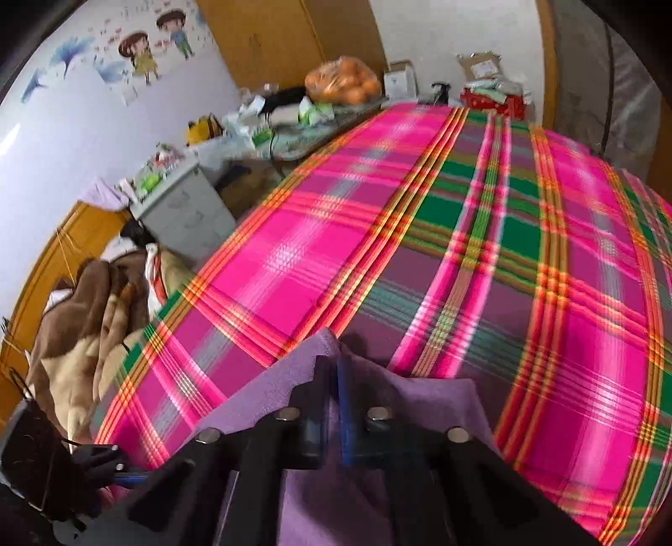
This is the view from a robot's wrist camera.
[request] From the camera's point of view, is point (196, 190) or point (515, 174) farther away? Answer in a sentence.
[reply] That would be point (196, 190).
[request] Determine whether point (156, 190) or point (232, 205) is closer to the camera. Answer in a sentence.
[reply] It looks like point (156, 190) is nearer.
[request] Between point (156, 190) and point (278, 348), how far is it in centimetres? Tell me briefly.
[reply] Looks like 126.4 centimeters.
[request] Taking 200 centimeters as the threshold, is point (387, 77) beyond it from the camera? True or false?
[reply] False
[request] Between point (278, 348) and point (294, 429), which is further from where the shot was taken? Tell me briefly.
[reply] Point (278, 348), I'd say.
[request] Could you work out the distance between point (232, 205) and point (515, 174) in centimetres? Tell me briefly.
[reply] Around 144.0 centimeters.
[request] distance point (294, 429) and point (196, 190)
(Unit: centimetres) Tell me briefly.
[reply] Around 130.8 centimeters, point to point.
